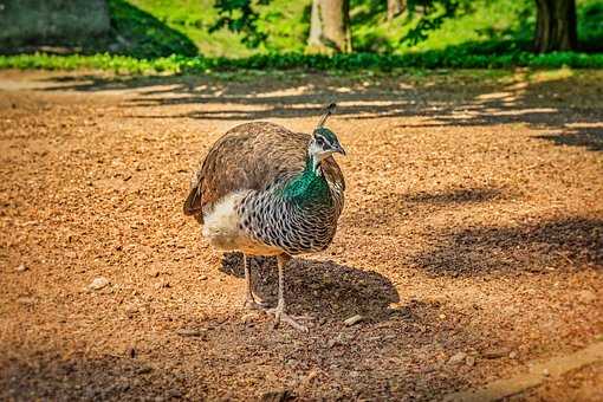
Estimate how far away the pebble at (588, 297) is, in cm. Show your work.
Edge pixels: (577, 297), (597, 297)
Physical size ≈ 11.2 cm
Apparent size = 597 - 577 = 20 px
Focal length ≈ 940 px
Depth = focal length × physical size / apparent size = 940 × 11.2 / 20 = 526.4 cm
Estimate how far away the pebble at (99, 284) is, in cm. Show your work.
Edge pixels: (87, 288), (108, 279)
Physical size ≈ 13.7 cm
Apparent size = √((108 - 87)² + (288 - 279)²) = 23 px
Depth = focal length × physical size / apparent size = 940 × 13.7 / 23 = 559.9 cm
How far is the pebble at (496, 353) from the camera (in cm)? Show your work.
Edge pixels: (482, 356), (511, 350)
Physical size ≈ 14.7 cm
Apparent size = √((511 - 482)² + (356 - 350)²) = 30 px
Depth = focal length × physical size / apparent size = 940 × 14.7 / 30 = 460.6 cm
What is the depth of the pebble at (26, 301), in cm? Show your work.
Edge pixels: (16, 300), (35, 301)
Physical size ≈ 10.7 cm
Apparent size = √((35 - 16)² + (301 - 300)²) = 19 px
Depth = focal length × physical size / apparent size = 940 × 10.7 / 19 = 529.4 cm
